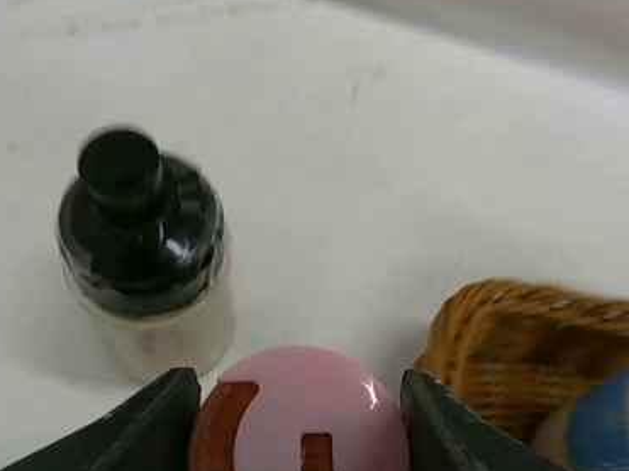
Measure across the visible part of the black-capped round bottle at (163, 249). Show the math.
True size ≈ 5.8 cm
Edge pixels: (62, 262), (229, 241)
Apparent size = sqrt((229 - 62)^2 + (262 - 241)^2) = 168 px
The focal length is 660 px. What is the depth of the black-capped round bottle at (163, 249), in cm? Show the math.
Depth = focal length * true size / apparent size = 660 * 5.8 / 168 = 22.8 cm
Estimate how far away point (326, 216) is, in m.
0.36
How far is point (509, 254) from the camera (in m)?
0.36
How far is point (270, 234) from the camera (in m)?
0.35
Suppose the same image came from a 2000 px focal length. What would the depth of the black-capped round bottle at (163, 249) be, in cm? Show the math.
Depth = focal length * true size / apparent size = 2000 * 5.8 / 168 = 69.0 cm
